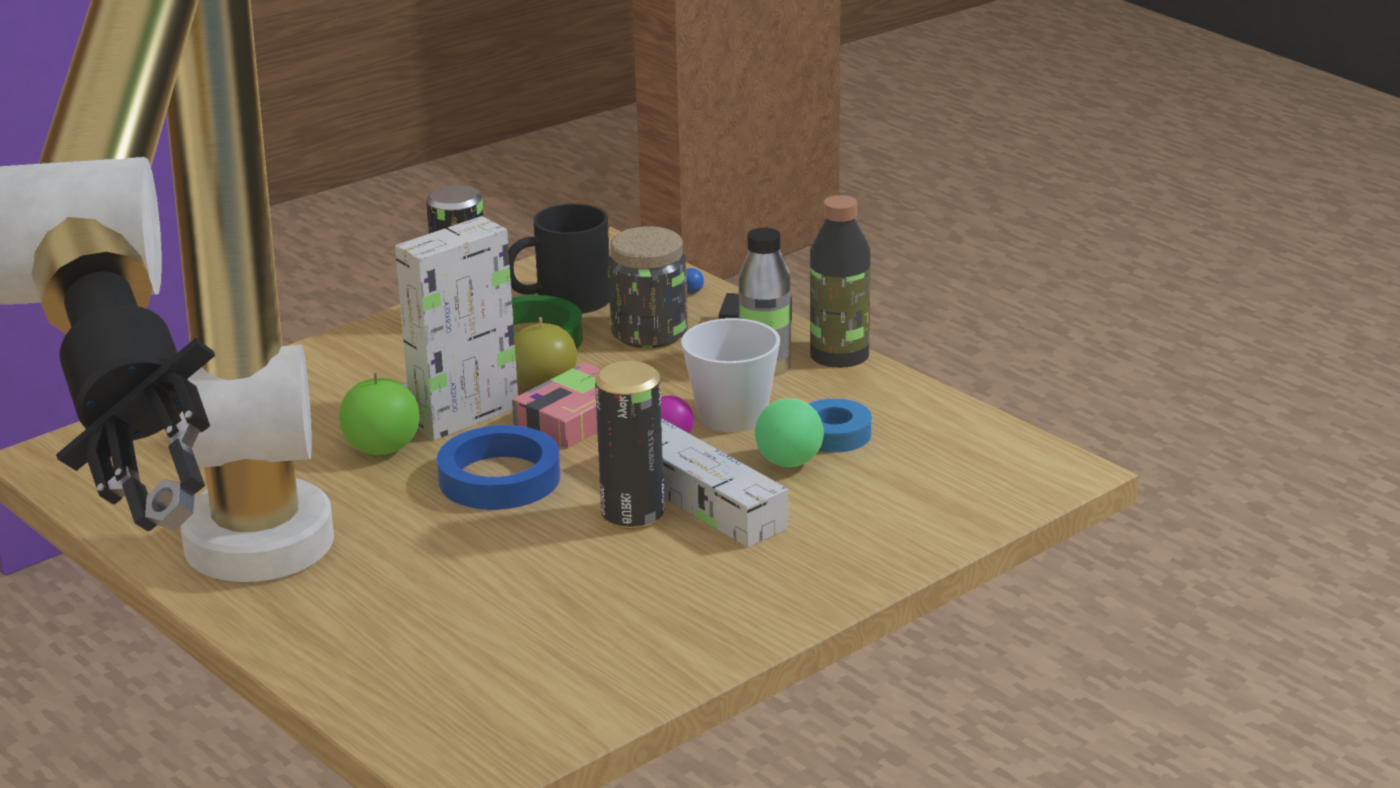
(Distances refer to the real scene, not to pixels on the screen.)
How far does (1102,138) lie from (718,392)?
297.8 centimetres

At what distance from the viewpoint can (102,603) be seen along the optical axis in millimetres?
3502

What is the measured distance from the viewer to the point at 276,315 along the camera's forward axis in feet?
6.333

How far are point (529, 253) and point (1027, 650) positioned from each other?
153.8cm

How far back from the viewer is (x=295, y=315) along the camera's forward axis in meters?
4.320

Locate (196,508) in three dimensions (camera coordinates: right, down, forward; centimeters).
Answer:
(-41.3, 9.4, 200.1)

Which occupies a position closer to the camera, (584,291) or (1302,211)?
(584,291)

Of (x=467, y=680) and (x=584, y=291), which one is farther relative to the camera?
(x=584, y=291)

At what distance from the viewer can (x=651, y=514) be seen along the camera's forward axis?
201.9 cm

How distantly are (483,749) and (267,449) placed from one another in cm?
32.7

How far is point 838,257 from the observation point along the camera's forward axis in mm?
2221

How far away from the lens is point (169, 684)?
10.887 ft

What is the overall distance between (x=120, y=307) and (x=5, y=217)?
4.81 inches

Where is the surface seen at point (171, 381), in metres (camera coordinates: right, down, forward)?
(-0.324, -0.008, 1.496)

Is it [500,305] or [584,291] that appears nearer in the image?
[500,305]

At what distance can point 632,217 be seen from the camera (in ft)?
15.305

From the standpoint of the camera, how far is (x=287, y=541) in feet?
6.415
